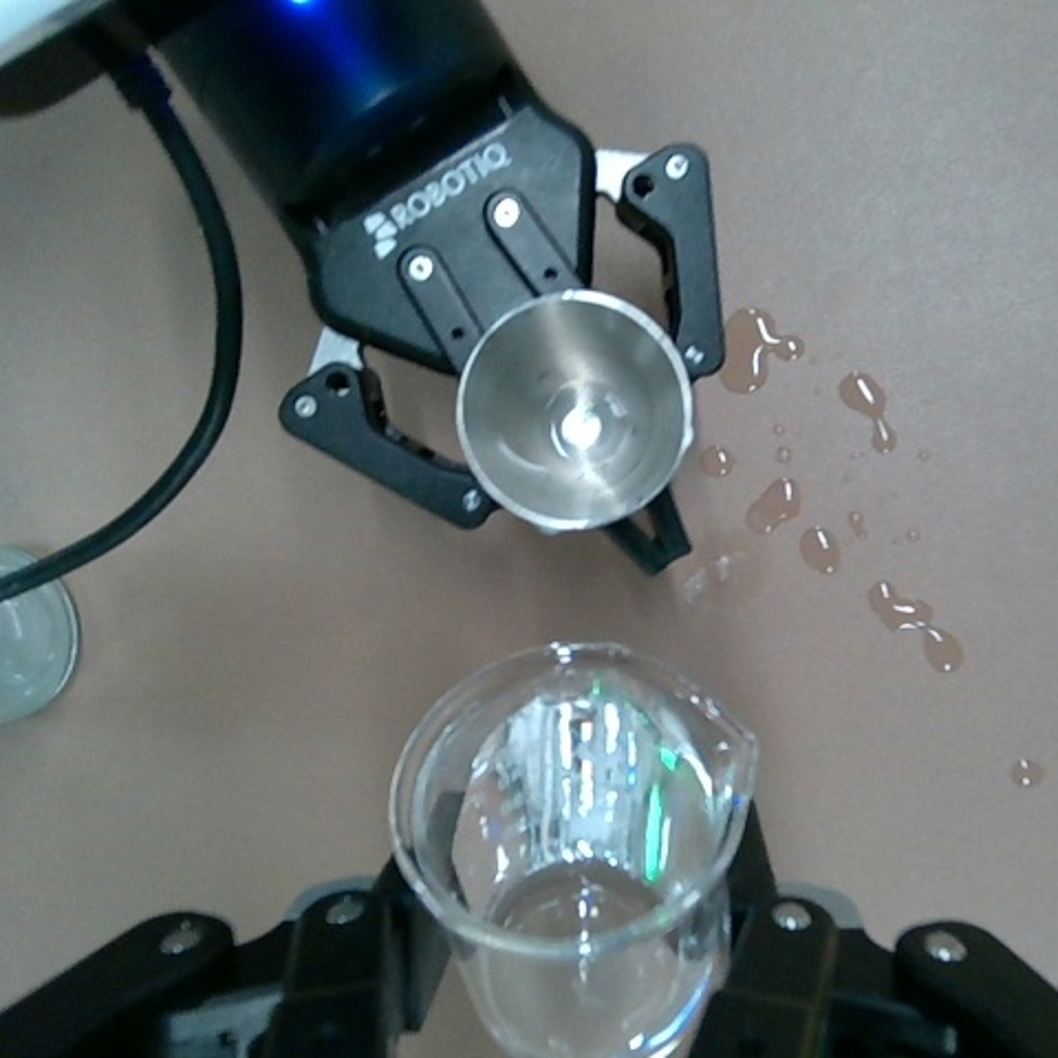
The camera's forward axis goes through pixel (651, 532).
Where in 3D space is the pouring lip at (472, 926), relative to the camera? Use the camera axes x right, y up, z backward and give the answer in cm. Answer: (-2.5, -5.6, -11.9)
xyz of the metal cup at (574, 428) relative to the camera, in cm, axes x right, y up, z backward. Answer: (-1.5, 2.1, -17.0)
